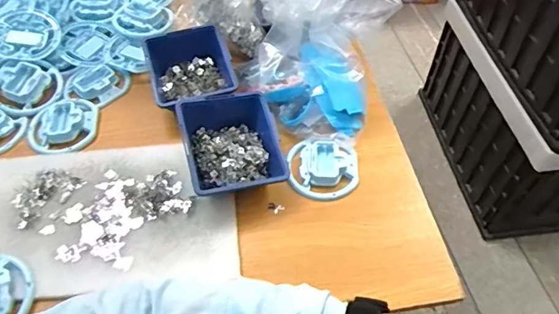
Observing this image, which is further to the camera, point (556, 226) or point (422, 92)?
point (422, 92)

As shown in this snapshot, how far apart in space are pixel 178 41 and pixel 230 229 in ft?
1.021

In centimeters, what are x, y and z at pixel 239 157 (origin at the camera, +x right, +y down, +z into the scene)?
(-5.1, 0.1, 56.3)

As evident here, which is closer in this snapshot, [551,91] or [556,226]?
[551,91]

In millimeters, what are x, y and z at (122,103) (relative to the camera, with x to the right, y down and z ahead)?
(-243, -82, 681)

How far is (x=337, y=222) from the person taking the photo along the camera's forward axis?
55.1 cm

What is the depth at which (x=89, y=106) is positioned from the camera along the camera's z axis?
2.166 feet

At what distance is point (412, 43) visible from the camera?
182.1cm

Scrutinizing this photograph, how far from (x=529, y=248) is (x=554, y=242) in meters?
0.080

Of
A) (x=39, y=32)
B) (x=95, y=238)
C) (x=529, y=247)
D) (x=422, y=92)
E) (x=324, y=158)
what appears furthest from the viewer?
(x=422, y=92)

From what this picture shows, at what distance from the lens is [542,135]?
1012 mm

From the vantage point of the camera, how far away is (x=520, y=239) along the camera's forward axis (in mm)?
1276

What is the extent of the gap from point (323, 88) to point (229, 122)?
0.463 feet

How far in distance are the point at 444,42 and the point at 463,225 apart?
0.583m

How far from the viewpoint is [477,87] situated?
126.0 centimetres

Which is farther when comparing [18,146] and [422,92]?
[422,92]

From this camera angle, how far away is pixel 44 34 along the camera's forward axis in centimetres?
70.1

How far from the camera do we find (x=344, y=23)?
0.621 m

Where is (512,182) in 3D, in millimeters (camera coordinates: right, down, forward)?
(604, 66, 1141)

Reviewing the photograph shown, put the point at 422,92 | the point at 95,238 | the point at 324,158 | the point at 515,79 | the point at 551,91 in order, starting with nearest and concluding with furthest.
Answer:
1. the point at 95,238
2. the point at 324,158
3. the point at 551,91
4. the point at 515,79
5. the point at 422,92

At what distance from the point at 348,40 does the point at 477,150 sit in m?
0.814

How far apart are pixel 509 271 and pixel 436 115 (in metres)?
0.560

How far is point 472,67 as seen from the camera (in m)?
1.271
